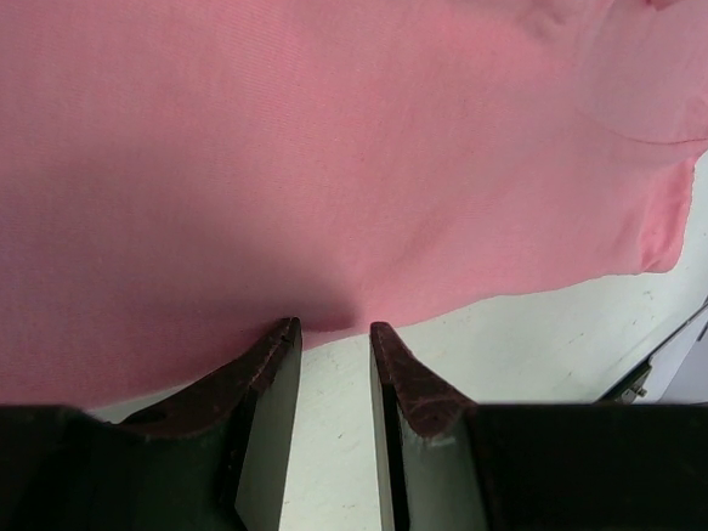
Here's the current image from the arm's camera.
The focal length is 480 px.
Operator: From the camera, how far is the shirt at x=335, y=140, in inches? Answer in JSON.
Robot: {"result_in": 4.8}
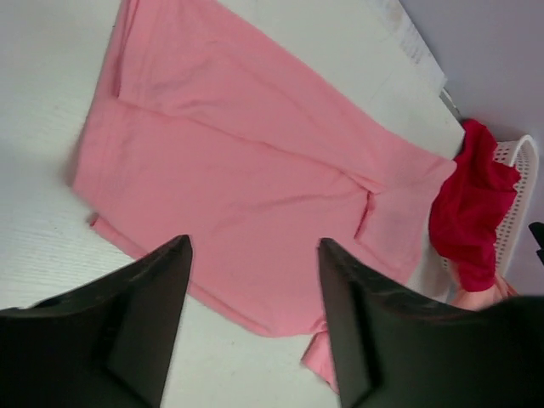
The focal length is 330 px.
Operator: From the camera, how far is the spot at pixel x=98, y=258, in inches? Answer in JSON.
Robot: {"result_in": 11.0}
